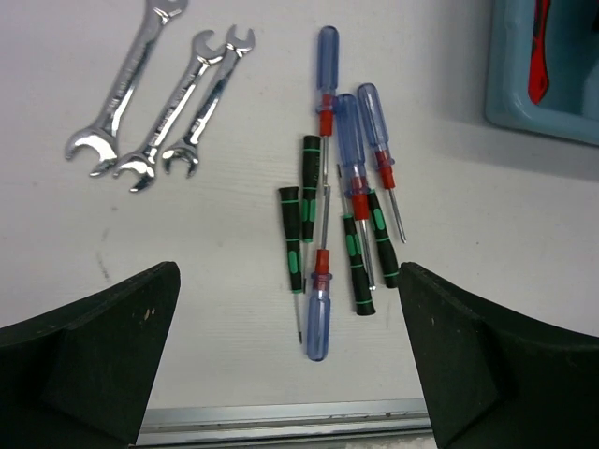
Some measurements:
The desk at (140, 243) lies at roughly 12 inches from the camera.
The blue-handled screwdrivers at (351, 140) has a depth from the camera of 13 inches.
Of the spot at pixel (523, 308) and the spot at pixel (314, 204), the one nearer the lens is the spot at pixel (314, 204).
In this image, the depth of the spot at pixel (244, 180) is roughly 13 inches.
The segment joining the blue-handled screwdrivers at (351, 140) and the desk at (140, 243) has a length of 8 inches.
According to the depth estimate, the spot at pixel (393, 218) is 15 inches from the camera.
